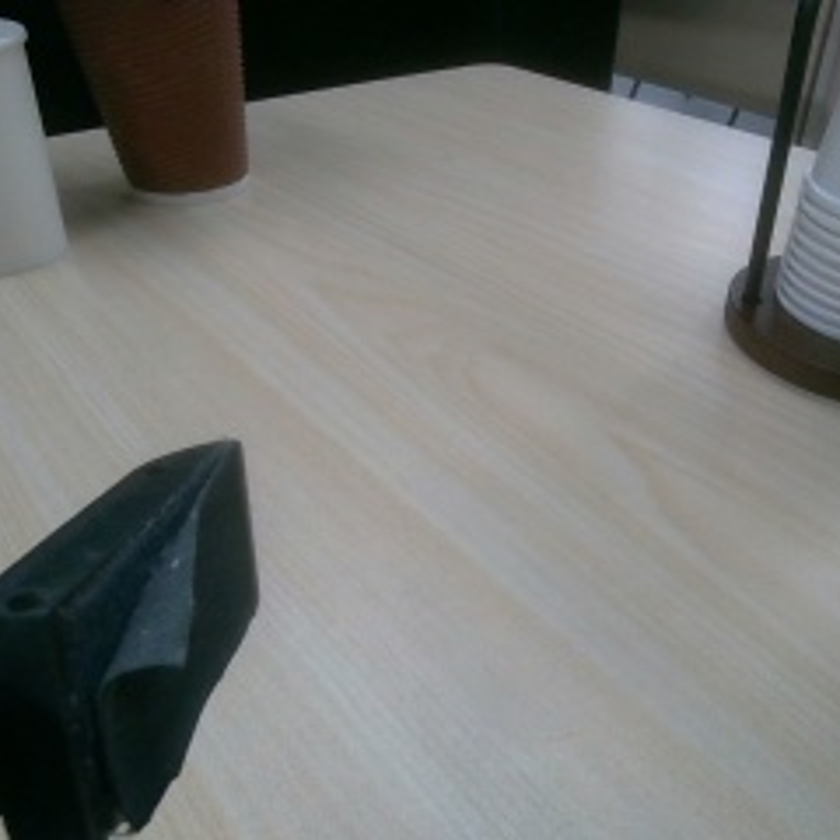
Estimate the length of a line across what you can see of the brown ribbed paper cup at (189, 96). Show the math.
Real size ≈ 6.9 cm
Endpoints: (97, 101), (244, 94)
Size in pixels = √((244 − 97)² + (101 − 94)²) = 147 px
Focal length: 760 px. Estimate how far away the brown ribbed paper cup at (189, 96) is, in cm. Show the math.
Depth = focal length × real size ÷ size in pixels = 760 × 6.9 ÷ 147 = 35.7 cm
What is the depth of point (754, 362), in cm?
28.8
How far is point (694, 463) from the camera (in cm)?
23.9
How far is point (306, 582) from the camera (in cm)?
19.5
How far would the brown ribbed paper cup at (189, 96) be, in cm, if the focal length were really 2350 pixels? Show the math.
Depth = focal length × real size ÷ size in pixels = 2350 × 6.9 ÷ 147 = 110.3 cm
